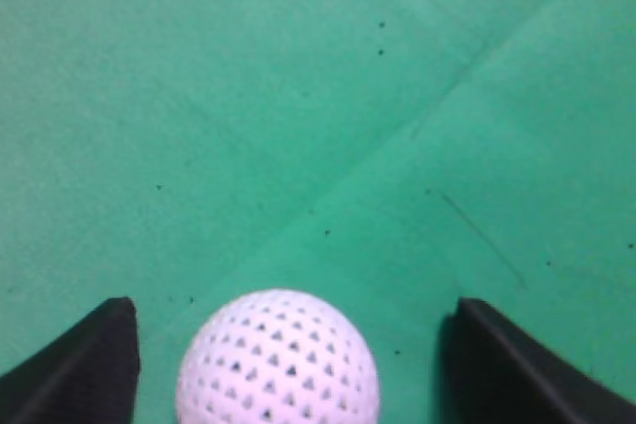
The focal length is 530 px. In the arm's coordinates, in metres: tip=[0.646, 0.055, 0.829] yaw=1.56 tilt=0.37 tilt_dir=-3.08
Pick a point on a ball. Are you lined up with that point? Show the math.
Ball: at (279, 383)
Spot straight below the gripper: (298, 339)
Offset right in the picture ≈ -0.002 m
Offset up in the picture ≈ 0.000 m
Picture right, in the arm's axes = (cos(yaw), sin(yaw)) = (cos(1.56), sin(1.56)) = (0.011, 1.000)
Picture up, in the arm's axes = (-sin(yaw), cos(yaw)) = (-1.000, 0.011)
Move = offset right × picture right + offset up × picture up = -0.002 × (0.011, 1.000) + 0.000 × (-1.000, 0.011) = (0.000, -0.002) m
Goal = tip + move = (0.646, 0.055) + (0.000, -0.002) = (0.646, 0.053) m
Length of the move = √(0.000² + (-0.002)²) = 0.002 m
Lined up (within 0.02 m)? 0.002 < 0.02, so yes
